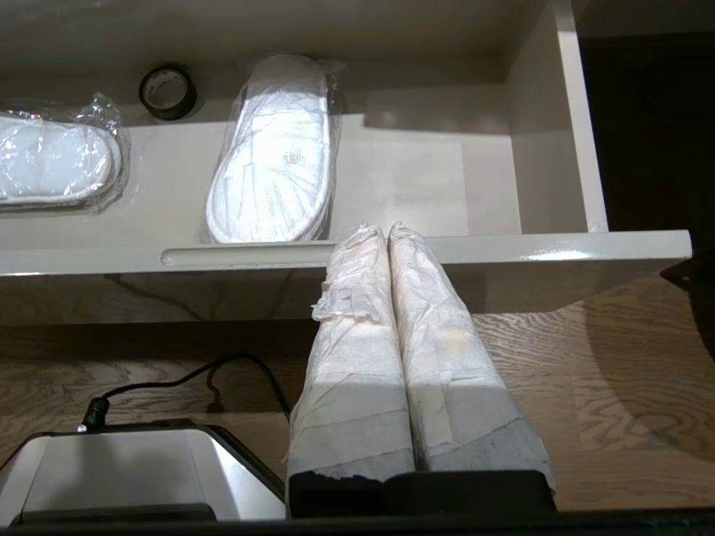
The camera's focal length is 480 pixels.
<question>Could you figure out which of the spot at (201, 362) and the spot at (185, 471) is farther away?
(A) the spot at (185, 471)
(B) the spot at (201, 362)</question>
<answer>B</answer>
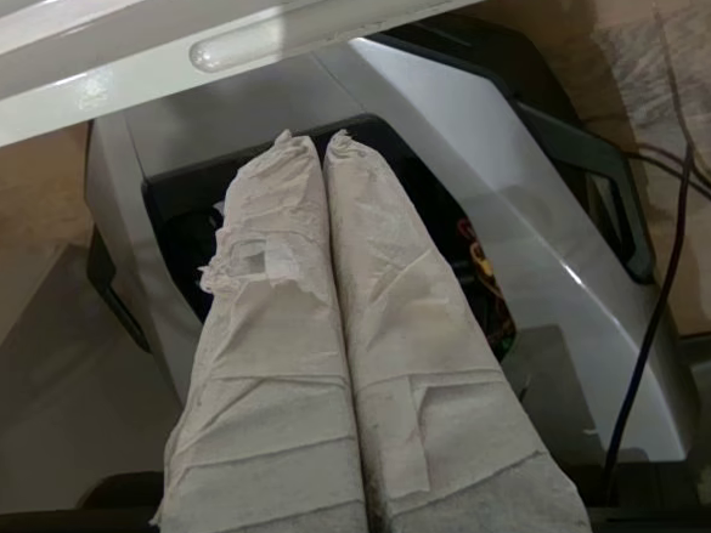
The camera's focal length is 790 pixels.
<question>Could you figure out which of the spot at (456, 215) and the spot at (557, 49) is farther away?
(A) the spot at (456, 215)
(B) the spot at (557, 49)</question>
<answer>B</answer>
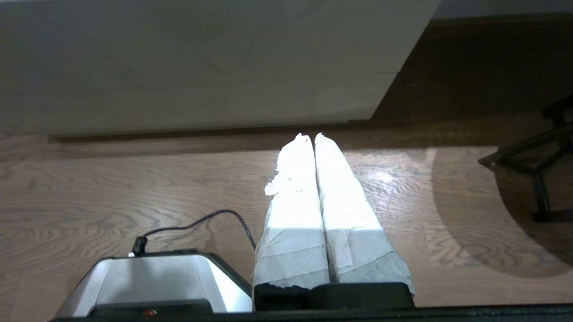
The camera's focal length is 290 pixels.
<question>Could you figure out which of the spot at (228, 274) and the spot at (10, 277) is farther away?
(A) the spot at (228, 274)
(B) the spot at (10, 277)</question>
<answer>B</answer>
